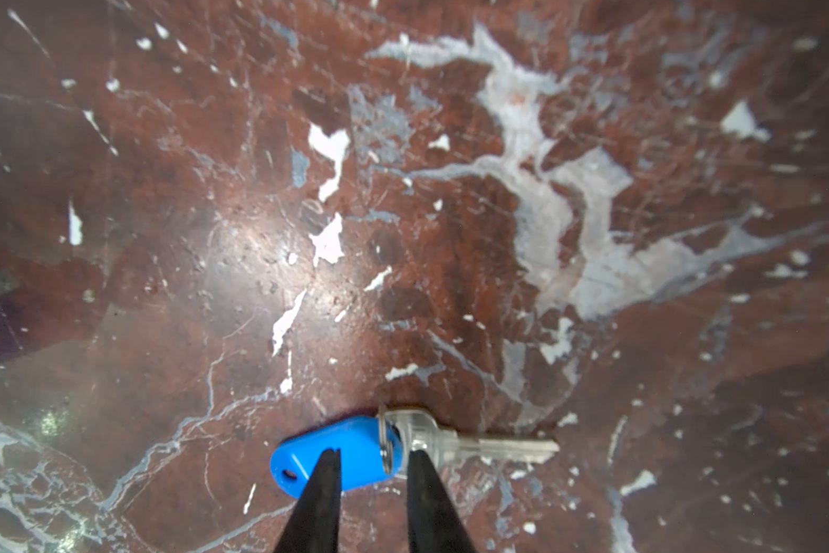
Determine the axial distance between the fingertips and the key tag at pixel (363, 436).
1.3 centimetres from the fingertips.
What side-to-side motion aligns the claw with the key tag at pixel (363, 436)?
Around 0.3 centimetres left.
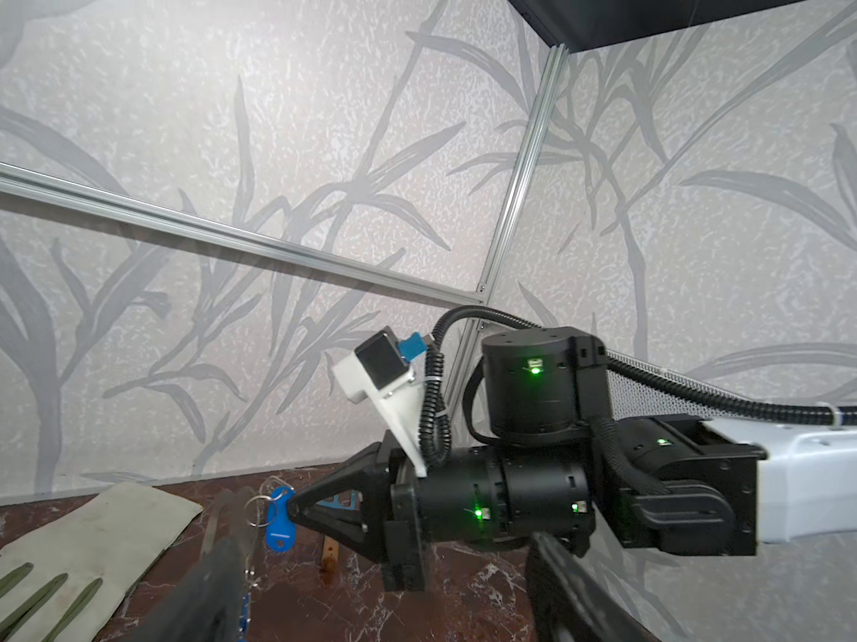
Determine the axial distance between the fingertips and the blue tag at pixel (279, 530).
13.4 centimetres from the fingertips.
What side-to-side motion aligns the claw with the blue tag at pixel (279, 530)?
Around 7.9 centimetres left.
